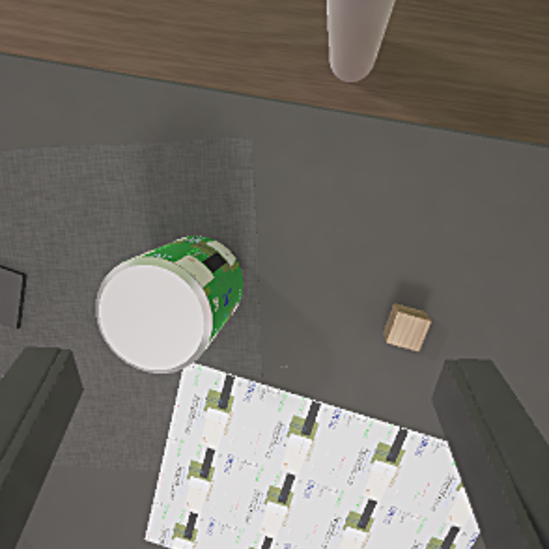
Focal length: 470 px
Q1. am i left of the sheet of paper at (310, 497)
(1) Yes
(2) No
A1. 1

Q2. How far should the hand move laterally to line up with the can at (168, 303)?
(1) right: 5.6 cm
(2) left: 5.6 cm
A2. 2

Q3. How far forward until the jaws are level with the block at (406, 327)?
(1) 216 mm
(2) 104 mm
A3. 1

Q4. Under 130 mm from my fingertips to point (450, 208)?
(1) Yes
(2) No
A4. 2

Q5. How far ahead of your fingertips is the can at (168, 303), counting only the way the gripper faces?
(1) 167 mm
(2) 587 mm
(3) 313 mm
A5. 1

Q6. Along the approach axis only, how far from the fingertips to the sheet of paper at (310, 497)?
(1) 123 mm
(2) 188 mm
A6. 2

